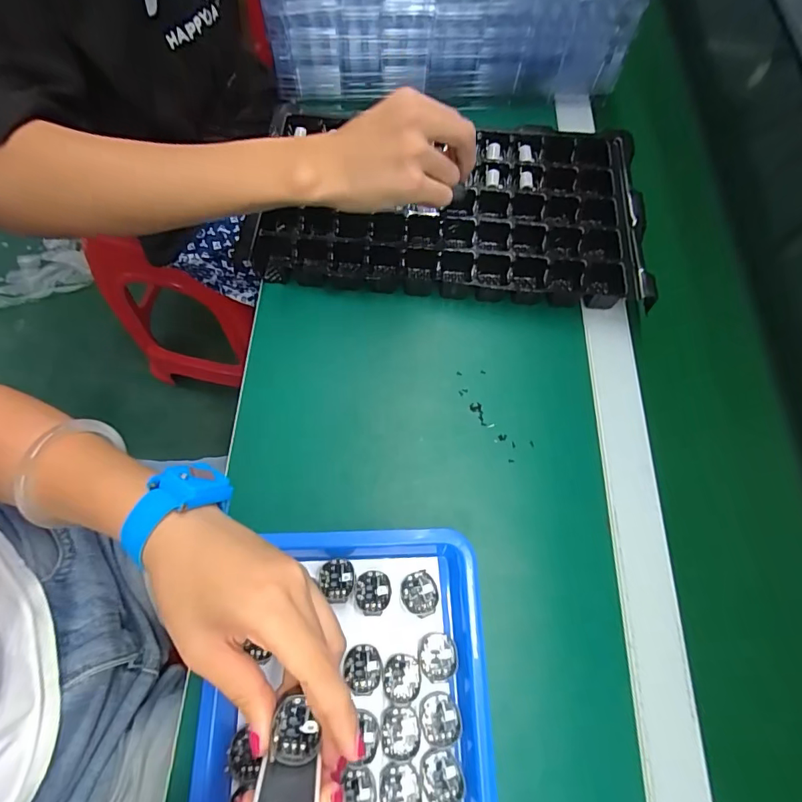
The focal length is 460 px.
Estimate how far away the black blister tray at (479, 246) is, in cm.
45.1
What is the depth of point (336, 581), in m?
0.321
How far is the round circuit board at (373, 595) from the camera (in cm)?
32.3
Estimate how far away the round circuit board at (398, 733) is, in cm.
28.8
